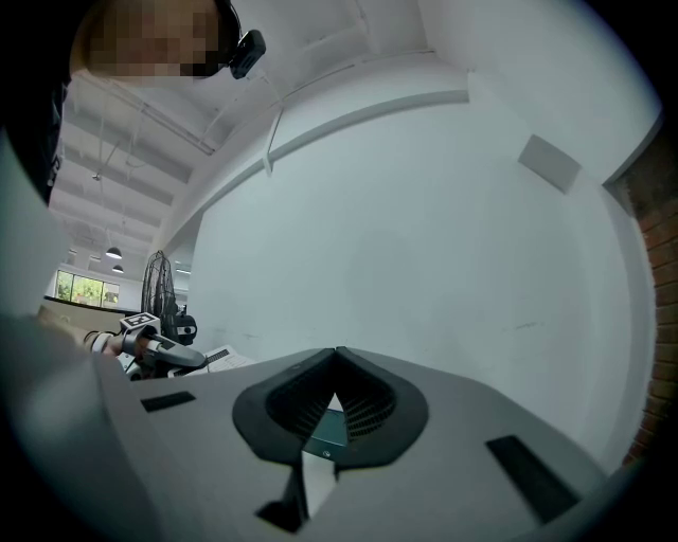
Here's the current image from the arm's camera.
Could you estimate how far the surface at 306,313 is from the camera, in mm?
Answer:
602 millimeters.
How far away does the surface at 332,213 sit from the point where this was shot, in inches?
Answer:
25.8 inches.
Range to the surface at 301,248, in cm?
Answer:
68.3 centimeters.
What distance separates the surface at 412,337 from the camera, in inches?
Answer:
17.2 inches.
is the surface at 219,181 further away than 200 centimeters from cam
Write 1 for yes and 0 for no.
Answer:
0
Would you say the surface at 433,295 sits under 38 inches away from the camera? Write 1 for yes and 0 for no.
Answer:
1
